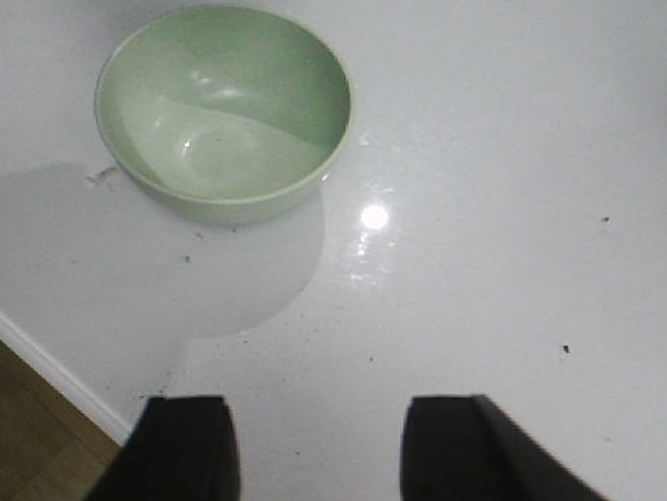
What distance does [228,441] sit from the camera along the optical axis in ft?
0.338

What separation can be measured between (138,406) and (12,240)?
12.1cm

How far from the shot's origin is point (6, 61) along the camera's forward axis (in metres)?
0.440

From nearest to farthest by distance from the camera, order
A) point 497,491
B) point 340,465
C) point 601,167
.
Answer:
1. point 497,491
2. point 340,465
3. point 601,167

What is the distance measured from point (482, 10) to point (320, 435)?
0.323 m

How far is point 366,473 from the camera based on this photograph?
1.109ft

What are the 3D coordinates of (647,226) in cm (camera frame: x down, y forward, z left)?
(-1.4, 42.6, -18.4)

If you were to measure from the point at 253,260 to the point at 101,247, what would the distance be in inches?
3.28

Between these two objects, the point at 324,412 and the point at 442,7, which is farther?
the point at 442,7

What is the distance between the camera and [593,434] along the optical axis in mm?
360

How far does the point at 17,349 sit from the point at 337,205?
188 millimetres

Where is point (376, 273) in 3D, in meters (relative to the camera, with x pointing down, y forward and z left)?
(0.013, 0.392, -0.024)

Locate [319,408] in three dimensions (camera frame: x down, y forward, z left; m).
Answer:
(0.079, 0.351, 0.007)

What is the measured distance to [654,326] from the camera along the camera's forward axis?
0.394 metres

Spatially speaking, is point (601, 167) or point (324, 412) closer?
point (324, 412)

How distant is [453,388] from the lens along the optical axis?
14.33 inches

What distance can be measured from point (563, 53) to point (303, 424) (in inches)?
12.28

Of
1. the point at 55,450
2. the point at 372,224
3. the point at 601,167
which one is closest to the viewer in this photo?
the point at 372,224

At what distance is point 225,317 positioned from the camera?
36.9cm

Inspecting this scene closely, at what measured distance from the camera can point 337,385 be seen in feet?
1.174

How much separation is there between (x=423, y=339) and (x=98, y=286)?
175 millimetres

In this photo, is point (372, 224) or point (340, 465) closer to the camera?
point (340, 465)

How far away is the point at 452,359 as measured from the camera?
1.218 ft
